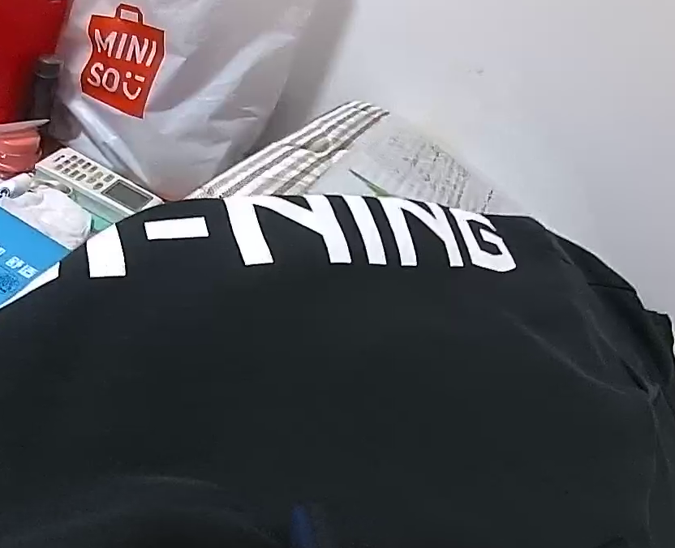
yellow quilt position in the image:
Yellow quilt not visible.
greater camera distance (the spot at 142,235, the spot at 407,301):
spot at 407,301
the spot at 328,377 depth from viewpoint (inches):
6.3
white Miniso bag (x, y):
202,35
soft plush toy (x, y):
Not in this picture.
